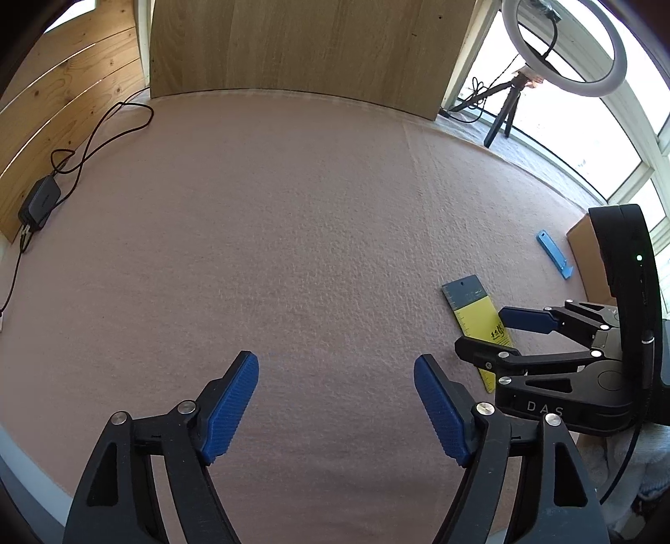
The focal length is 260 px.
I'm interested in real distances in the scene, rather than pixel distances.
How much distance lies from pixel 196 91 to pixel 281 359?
0.486m

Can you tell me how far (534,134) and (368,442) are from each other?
0.822m

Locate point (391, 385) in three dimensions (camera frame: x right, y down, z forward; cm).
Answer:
(3.6, 6.6, 16.0)

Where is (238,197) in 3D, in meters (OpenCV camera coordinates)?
(-0.089, -0.079, 0.210)

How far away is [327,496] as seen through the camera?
0.119 meters

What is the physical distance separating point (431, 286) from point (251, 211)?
0.164 m

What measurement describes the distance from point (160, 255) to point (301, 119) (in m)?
0.251

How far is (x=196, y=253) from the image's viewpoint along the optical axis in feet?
0.585

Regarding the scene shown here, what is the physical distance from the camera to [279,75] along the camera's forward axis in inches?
12.47

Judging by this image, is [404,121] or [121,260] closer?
[121,260]

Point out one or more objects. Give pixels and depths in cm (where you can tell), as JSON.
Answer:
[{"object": "ring light", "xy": [565, 46]}, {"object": "box", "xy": [586, 255]}, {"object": "card", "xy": [475, 310], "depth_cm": 19.8}, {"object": "cable", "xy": [89, 144]}]

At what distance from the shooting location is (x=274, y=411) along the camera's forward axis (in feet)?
0.460

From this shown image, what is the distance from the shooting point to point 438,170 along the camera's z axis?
288 millimetres

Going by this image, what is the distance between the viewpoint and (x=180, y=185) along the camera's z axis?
0.207 meters

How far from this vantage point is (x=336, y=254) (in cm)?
20.0

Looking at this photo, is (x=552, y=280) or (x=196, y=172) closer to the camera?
(x=196, y=172)

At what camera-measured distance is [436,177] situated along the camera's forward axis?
27.9 centimetres

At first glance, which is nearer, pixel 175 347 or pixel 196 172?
pixel 175 347
